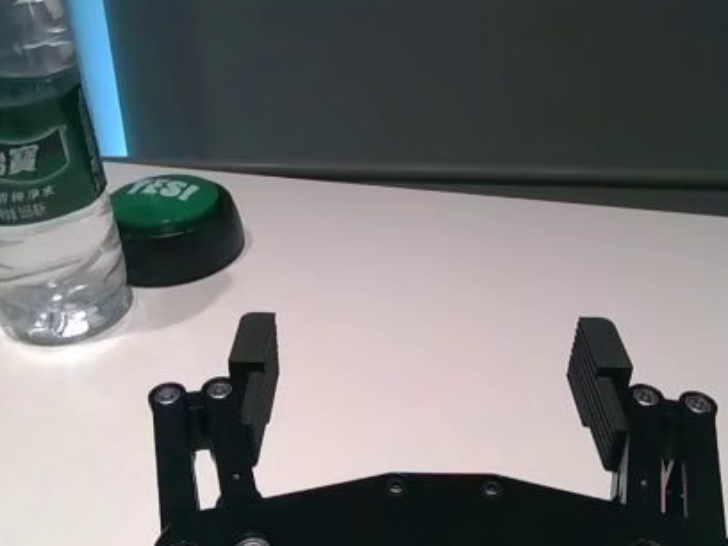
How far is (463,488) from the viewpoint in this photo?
0.371 feet

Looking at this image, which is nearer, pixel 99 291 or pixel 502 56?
pixel 99 291

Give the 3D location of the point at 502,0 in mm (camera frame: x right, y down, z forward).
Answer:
(174, -343, 868)

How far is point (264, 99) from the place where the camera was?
993 mm

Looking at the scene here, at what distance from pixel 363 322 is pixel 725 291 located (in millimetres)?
199

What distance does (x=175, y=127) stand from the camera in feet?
3.415

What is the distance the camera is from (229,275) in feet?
1.315

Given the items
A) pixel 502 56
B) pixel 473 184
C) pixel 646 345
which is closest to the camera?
pixel 646 345

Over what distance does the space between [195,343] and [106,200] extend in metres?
0.081

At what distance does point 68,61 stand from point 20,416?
15.4 centimetres

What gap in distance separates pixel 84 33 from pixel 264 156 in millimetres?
302

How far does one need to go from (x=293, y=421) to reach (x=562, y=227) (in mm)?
230

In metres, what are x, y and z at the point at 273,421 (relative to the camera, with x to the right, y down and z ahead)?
(-0.038, 0.063, 0.300)

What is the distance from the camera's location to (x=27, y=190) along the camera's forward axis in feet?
0.998

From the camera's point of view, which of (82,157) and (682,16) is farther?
(682,16)

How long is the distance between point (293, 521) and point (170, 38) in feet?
3.168

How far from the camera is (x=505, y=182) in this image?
32.44 inches

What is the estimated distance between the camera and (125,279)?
1.205 ft

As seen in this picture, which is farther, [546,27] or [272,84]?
[272,84]

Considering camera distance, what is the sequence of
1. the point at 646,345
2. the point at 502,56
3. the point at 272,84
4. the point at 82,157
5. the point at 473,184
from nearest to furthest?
the point at 82,157, the point at 646,345, the point at 473,184, the point at 502,56, the point at 272,84

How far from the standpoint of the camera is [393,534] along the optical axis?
0.349ft

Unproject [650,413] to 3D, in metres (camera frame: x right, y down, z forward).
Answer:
(0.057, 0.028, 0.140)

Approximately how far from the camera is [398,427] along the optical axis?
297 mm
